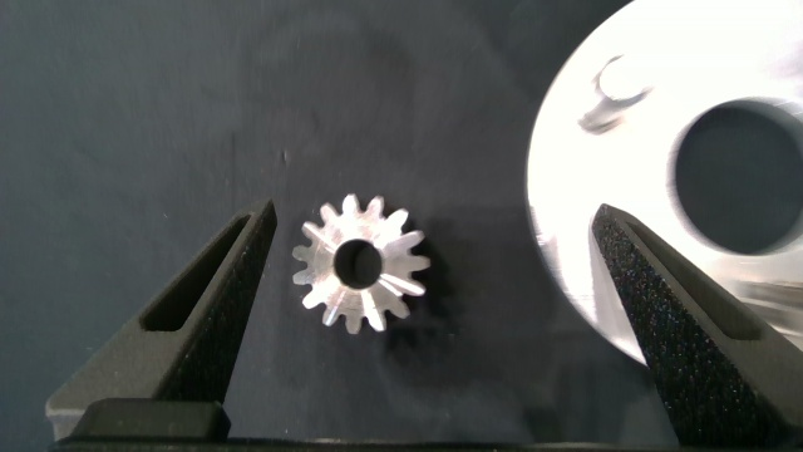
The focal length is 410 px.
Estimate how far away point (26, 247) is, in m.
0.16
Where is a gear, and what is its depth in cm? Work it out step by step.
Pixel: (358, 237)
Edge pixels: (308, 266), (428, 260)
Size in pixels = √((428 - 308)² + (266 - 260)²) = 120 px
Physical size ≈ 3.7 cm
Depth = focal length · physical size / size in pixels = 410 · 3.7 / 120 = 12.6 cm
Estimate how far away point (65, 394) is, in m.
0.06
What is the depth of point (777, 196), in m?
0.14
